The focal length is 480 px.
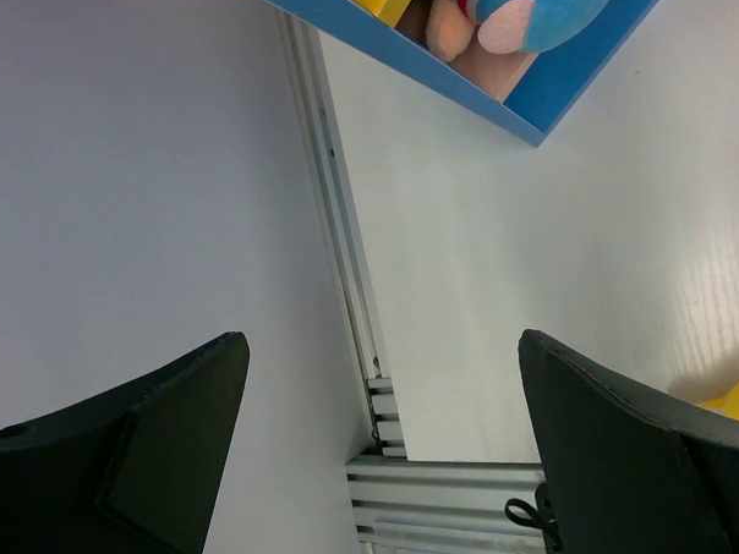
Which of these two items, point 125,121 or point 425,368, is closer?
point 125,121

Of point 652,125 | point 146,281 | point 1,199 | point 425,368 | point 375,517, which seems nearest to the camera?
point 1,199

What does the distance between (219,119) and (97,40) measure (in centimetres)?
11.9

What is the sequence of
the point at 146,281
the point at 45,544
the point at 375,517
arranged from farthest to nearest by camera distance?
the point at 375,517
the point at 146,281
the point at 45,544

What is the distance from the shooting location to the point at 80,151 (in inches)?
14.17

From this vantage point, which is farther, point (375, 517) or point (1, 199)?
point (375, 517)

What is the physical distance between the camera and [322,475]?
50.7 cm

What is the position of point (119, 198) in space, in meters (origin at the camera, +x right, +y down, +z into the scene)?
(-0.197, -0.062, 0.379)

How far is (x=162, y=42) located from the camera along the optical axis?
43.6 centimetres

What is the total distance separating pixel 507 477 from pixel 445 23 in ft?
1.249

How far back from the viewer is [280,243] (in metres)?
0.514

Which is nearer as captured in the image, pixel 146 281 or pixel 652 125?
pixel 652 125

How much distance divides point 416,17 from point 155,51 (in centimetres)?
29.1

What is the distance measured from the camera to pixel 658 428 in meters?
0.072

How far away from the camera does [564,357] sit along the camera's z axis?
11.3cm

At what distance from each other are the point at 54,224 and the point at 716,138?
0.470 m

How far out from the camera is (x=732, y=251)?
33.1 centimetres

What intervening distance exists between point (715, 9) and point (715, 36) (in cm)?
1.8

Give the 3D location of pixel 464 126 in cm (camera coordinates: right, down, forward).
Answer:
(8.5, -13.5, 42.7)

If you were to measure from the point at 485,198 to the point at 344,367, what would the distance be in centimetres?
25.9

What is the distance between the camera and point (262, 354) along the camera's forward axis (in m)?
0.470

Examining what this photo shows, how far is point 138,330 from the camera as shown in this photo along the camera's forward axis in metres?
0.373

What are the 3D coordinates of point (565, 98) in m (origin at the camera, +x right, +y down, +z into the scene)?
(0.154, -0.140, 0.371)
